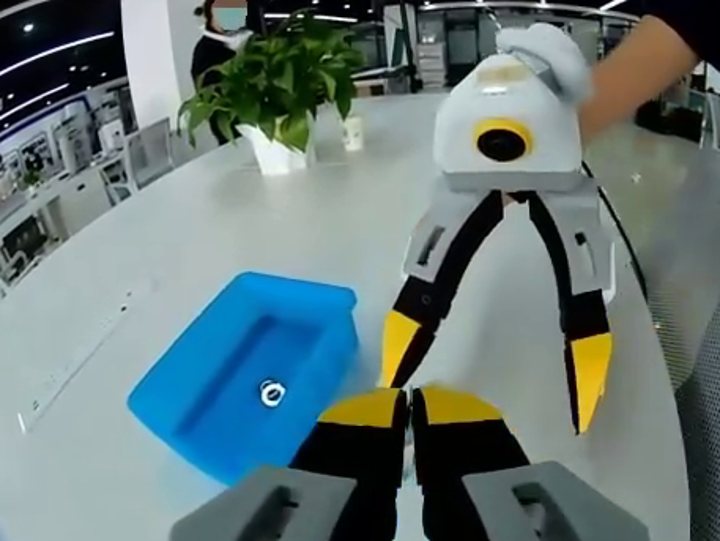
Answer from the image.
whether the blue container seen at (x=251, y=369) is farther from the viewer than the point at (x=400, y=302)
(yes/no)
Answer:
yes
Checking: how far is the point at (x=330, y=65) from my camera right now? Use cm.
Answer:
Somewhere near 53.5 cm.
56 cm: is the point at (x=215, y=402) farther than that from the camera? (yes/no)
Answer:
no
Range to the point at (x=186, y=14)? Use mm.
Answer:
Somewhere near 2087 mm.
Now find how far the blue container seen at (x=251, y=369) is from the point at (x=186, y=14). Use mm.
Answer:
It's about 3384 mm.
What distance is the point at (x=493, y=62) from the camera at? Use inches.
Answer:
Around 5.0 in.
